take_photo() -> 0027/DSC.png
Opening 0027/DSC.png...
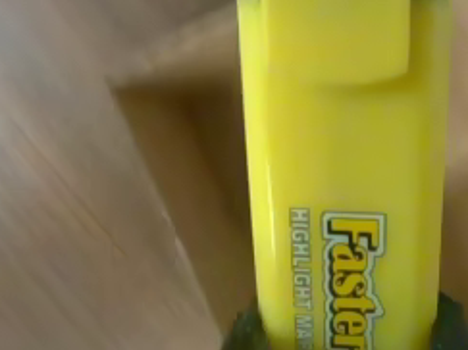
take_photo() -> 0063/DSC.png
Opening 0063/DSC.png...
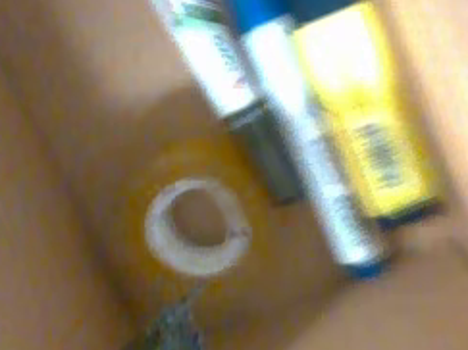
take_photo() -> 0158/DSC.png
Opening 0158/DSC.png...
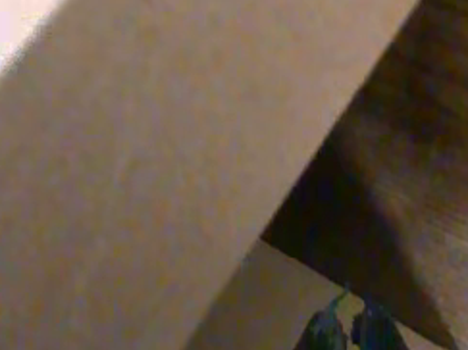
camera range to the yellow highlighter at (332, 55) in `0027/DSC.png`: 6.4cm
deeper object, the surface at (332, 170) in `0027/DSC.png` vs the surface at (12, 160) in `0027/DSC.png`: the surface at (12, 160) in `0027/DSC.png`
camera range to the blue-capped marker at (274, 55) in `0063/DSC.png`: 21.0cm
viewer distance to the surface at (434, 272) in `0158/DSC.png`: 13.5cm
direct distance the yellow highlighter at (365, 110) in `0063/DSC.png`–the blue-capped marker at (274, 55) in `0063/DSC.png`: 3.7cm
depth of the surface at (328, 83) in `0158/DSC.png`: 7.6cm
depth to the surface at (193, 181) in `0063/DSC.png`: 22.8cm
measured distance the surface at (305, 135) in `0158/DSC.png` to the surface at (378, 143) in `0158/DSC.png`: 6.9cm
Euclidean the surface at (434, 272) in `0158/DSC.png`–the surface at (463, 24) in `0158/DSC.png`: 5.5cm
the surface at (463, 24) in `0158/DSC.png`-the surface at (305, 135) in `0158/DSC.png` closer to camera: the surface at (305, 135) in `0158/DSC.png`
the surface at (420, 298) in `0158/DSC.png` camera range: 13.9cm
